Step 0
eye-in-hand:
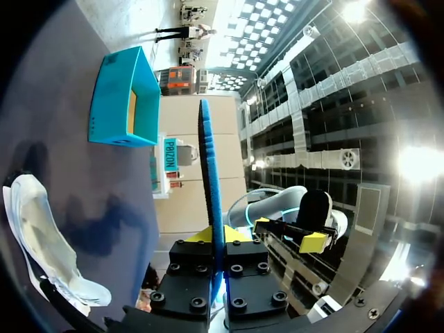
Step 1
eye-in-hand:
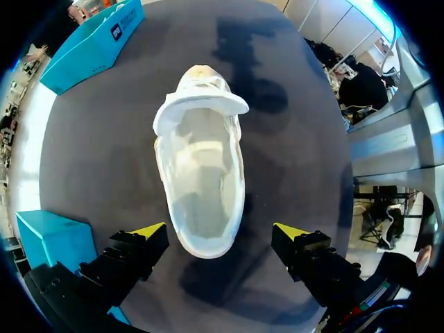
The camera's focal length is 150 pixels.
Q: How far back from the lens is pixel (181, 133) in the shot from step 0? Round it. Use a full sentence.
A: The photo places pixel (181, 133) in the shot from step 0 at a depth of 8 ft.
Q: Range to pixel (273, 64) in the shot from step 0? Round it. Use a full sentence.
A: The distance from the camera to pixel (273, 64) in the shot from step 0 comes out to 16 ft.
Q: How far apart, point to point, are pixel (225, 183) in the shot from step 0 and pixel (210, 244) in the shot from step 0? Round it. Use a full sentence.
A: In the real scene, pixel (225, 183) in the shot from step 0 and pixel (210, 244) in the shot from step 0 are separated by 7 ft, point to point.
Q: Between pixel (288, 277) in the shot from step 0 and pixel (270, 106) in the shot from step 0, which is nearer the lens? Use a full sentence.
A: Of pixel (270, 106) in the shot from step 0 and pixel (288, 277) in the shot from step 0, nearest the camera position is pixel (288, 277) in the shot from step 0.
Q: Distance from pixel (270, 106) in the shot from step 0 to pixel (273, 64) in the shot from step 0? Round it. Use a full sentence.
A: Taking depth into account, pixel (273, 64) in the shot from step 0 and pixel (270, 106) in the shot from step 0 are 7 ft apart.
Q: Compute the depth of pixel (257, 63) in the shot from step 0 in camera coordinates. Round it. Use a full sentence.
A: Along the camera's viewing axis, pixel (257, 63) in the shot from step 0 is 17 ft out.
